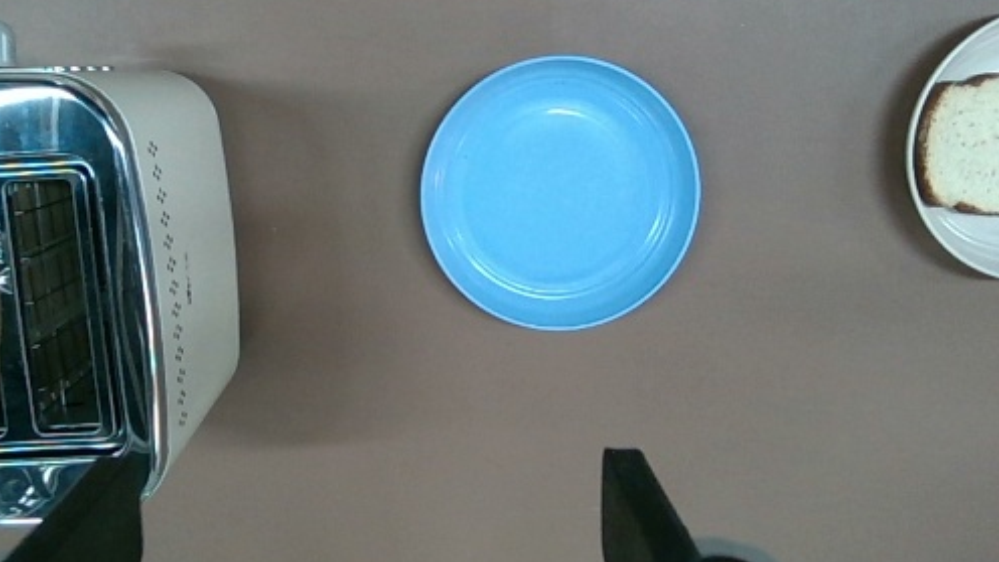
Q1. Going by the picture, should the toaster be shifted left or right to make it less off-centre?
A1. right

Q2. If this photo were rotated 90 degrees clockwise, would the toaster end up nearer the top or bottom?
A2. top

